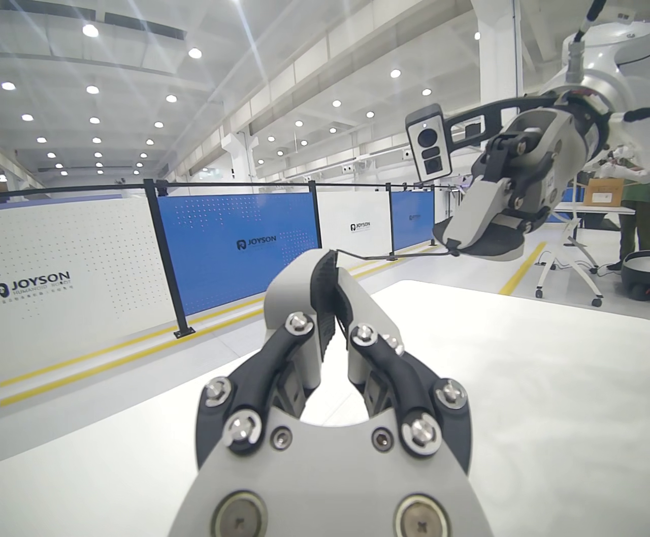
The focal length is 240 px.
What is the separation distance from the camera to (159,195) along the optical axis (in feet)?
5.527

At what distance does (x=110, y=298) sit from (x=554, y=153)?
220.5 cm

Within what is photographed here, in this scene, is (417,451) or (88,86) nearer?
(417,451)

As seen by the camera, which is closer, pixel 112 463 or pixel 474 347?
pixel 112 463

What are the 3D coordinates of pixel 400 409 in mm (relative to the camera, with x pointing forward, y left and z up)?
(62, -18, -37)

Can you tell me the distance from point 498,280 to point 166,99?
6002 mm

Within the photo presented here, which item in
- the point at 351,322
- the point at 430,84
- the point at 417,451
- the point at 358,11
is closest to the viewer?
the point at 417,451

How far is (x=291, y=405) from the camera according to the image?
84 millimetres

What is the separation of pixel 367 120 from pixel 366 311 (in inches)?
242.73

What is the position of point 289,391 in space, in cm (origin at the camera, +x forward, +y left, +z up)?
(8.1, 1.4, -4.2)

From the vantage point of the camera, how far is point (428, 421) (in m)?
0.060

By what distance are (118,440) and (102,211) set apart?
5.990 feet

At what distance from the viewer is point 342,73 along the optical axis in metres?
4.253

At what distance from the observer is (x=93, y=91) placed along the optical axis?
3585 mm

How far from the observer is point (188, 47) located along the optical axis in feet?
10.946

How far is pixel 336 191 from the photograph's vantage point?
9.187ft

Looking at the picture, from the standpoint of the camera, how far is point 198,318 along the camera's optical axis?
2.047m
